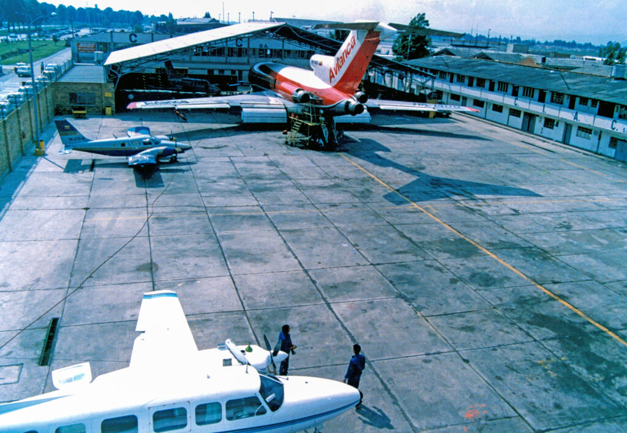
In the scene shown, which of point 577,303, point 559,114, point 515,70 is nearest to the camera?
point 577,303

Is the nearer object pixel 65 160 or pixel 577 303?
pixel 577 303

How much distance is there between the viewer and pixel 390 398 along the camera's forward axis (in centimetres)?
1387

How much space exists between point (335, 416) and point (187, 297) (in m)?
8.76

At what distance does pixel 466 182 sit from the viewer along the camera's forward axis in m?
34.5

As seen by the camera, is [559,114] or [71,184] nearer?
[71,184]

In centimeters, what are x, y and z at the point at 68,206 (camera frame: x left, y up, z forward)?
(1308, 52, 2631)

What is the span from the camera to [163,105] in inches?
1673

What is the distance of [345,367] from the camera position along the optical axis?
49.0ft

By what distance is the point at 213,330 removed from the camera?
1638cm

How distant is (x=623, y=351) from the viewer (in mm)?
16688

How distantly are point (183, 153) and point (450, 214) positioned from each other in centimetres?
2067

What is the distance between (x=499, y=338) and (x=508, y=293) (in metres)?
3.62

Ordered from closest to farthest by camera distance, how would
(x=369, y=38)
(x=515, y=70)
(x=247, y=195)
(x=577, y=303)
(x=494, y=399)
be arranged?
(x=494, y=399)
(x=577, y=303)
(x=247, y=195)
(x=369, y=38)
(x=515, y=70)

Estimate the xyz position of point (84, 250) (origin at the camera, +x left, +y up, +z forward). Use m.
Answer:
(10.08, -1.51, 21.62)

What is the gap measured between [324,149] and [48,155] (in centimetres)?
2090

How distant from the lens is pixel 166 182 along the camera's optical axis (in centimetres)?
3098

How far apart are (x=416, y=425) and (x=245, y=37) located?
49.2 m

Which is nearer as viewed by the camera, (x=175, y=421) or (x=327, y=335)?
(x=175, y=421)

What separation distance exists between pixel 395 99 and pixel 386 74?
1552 cm

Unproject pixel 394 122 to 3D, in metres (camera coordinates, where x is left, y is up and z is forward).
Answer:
(-8.97, 10.44, 54.84)

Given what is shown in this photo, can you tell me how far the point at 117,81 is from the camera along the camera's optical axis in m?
50.8

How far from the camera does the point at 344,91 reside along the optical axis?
4059 centimetres
